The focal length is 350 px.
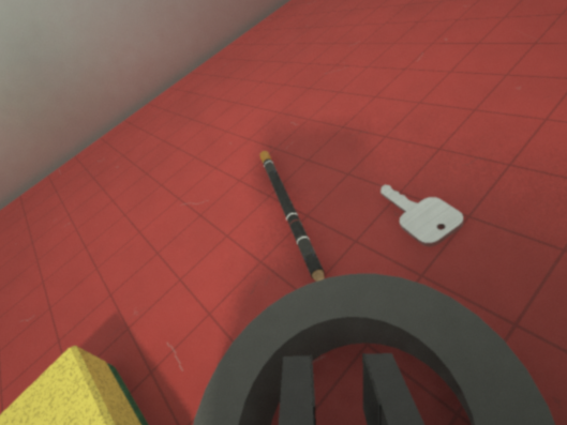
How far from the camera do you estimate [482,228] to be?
163 millimetres

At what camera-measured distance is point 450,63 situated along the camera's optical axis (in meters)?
0.27

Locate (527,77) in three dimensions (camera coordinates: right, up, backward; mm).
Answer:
(157, 87, -222)

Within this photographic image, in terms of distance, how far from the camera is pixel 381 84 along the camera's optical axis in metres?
0.29

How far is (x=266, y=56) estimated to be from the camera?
1.468 feet

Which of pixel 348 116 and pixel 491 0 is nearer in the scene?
pixel 348 116

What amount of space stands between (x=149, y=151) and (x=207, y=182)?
132 mm

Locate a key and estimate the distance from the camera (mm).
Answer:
[426,217], 177 mm

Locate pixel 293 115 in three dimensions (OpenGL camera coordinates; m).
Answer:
(0.009, 0.087, -0.313)

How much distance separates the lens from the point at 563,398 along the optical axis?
0.366 ft

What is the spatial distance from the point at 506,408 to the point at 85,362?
17.3 cm

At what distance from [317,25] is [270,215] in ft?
1.09

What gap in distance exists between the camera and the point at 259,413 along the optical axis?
0.14m

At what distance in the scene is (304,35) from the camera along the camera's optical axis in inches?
17.41

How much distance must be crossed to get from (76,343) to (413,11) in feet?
1.37

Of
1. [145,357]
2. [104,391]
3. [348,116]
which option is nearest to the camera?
[104,391]

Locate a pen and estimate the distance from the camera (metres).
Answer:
(293, 219), 0.209 metres

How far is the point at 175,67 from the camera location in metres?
0.53
